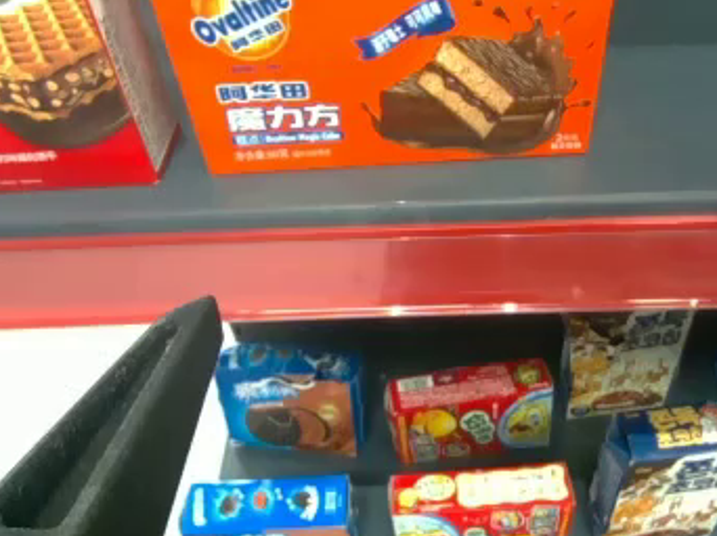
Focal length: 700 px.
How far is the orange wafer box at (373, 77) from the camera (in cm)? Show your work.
Physical span ≈ 16.3 cm
Edge pixels: (179, 77), (600, 77)
Apparent span = 600 - 179 = 421 px
Distance = focal length · physical span / apparent span = 700 · 16.3 / 421 = 27.1 cm
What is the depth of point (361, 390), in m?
0.627
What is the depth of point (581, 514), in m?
0.621
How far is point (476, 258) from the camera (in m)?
0.282
